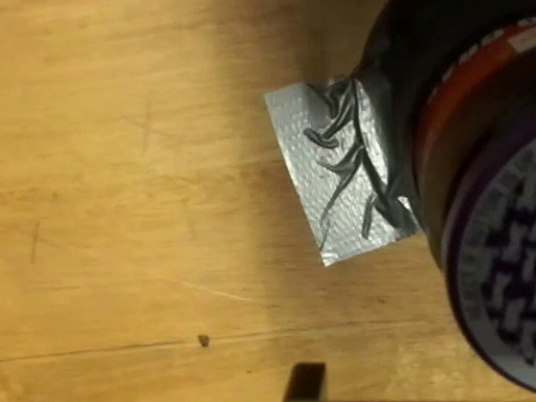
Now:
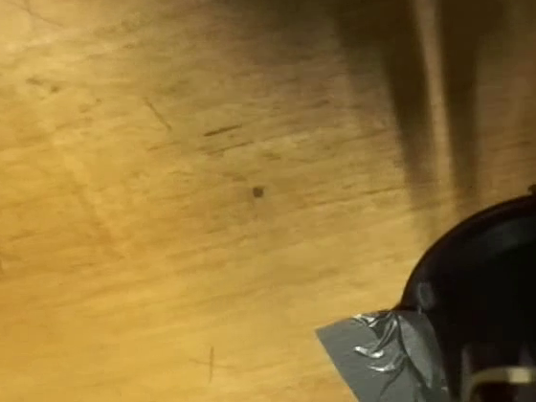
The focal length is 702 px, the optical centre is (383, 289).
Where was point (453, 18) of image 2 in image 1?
out of view
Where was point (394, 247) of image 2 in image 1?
out of view
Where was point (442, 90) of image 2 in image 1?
out of view
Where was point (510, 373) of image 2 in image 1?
on the gripper
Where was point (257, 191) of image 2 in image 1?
out of view
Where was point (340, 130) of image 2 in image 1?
out of view
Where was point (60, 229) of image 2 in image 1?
out of view
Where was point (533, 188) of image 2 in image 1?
out of view
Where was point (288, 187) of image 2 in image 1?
out of view
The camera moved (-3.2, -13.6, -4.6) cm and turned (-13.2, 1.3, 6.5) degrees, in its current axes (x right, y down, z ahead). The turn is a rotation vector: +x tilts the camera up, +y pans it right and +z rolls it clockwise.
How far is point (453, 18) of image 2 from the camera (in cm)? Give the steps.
Same point in image 1: out of view, so can't triangulate
Depth ≈ 20.0 cm
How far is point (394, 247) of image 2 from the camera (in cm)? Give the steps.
Same point in image 1: out of view, so can't triangulate
Depth ≈ 25.2 cm
